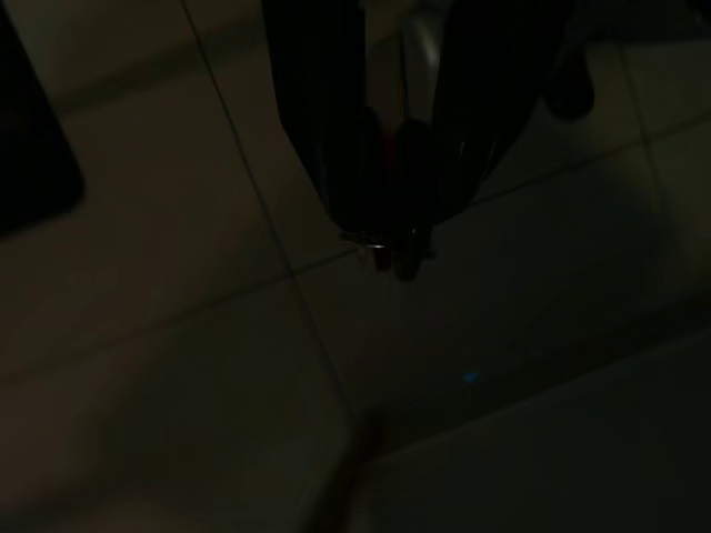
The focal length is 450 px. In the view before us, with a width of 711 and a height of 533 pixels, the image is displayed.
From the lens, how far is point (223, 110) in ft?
2.005

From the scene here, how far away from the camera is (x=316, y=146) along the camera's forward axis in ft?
0.247

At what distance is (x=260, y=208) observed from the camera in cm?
63.5

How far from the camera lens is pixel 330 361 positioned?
663 mm

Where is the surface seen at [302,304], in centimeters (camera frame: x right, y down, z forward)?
(-7.7, 6.3, 65.6)

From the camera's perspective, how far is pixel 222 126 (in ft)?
2.021

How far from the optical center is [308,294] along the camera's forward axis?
0.654m

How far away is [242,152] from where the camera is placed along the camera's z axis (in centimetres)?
62.1

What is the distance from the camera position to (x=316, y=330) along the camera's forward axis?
660 mm

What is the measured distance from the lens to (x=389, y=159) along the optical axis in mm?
86
